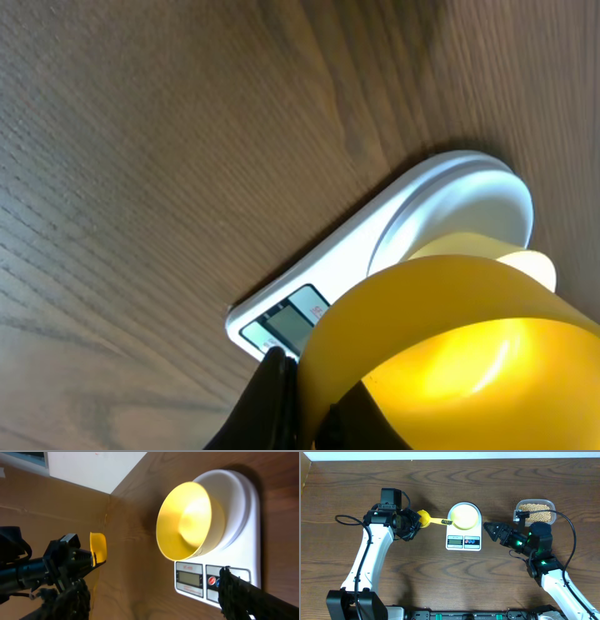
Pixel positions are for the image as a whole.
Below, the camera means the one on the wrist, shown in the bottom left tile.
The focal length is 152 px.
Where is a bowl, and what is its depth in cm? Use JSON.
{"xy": [187, 522], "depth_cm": 27.3}
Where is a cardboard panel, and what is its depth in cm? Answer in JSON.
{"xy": [56, 503], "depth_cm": 82.5}
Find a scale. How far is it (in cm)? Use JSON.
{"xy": [245, 503], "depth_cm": 19.1}
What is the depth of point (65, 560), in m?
0.292
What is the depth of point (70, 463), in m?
0.710
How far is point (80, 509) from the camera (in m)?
0.891
